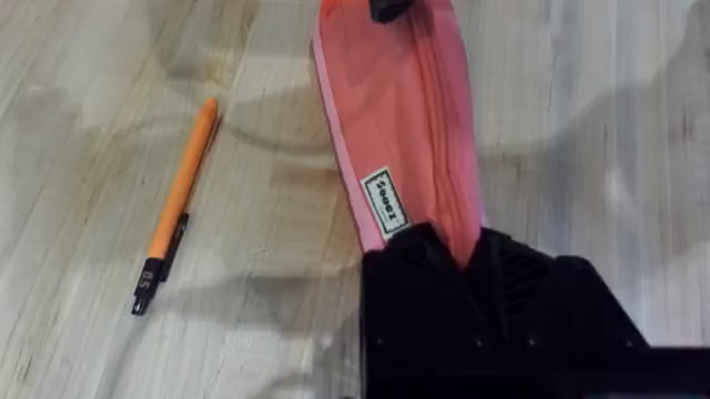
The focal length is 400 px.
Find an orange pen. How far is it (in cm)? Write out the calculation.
Pixel: (178, 211)
Opposite edges: (139, 315), (216, 99)
Span in the image = √((216 − 139)² + (315 − 99)²) = 229 px
Physical span ≈ 14.5 cm
Distance = focal length × physical span / span in the image = 400 × 14.5 / 229 = 25.3 cm
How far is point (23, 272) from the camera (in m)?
0.239
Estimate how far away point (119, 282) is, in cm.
24.1
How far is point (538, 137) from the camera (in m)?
0.293
